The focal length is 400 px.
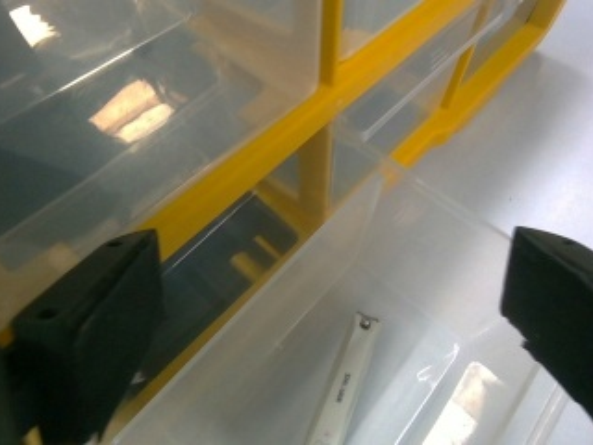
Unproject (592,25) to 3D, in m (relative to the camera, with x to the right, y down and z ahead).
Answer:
(0.247, -0.165, 0.335)

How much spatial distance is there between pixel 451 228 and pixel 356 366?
0.116m

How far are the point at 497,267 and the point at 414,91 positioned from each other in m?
0.119

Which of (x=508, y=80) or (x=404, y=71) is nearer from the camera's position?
(x=404, y=71)

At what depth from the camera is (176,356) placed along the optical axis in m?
0.187

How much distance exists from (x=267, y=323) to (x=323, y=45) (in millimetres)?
139

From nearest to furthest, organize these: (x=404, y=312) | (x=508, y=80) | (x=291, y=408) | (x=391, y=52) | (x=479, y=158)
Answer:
(x=391, y=52) → (x=291, y=408) → (x=404, y=312) → (x=479, y=158) → (x=508, y=80)

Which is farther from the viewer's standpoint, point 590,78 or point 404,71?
point 590,78

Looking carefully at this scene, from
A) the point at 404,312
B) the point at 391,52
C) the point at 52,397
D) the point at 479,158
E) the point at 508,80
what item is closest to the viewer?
the point at 52,397

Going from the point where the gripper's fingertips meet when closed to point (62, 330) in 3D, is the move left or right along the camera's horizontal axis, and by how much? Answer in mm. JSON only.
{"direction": "left", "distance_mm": 42}

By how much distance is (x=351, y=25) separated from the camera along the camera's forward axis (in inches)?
5.00

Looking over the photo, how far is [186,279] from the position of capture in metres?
0.207

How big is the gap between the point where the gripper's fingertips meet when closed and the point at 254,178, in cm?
3.1

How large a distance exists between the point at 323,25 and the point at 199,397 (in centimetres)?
17.0

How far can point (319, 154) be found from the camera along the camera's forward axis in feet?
0.531

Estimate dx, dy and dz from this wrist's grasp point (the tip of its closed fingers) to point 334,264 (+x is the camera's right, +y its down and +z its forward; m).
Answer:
(0.013, 0.016, 0.113)

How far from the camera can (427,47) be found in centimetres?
16.3

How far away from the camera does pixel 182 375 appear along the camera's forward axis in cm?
17.3

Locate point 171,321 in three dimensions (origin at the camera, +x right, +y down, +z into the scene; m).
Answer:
(-0.061, 0.049, 0.196)

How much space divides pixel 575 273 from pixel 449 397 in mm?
144

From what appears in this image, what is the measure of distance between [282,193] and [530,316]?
0.143m

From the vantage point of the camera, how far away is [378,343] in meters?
0.206

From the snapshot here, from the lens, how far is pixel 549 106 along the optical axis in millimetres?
290

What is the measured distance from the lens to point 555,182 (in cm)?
25.6

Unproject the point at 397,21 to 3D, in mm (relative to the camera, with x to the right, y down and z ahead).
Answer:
(37, -74, 149)

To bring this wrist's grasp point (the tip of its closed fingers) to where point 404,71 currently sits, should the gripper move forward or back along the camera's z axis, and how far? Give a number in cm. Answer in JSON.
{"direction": "forward", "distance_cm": 4.5}

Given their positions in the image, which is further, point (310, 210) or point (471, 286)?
point (471, 286)
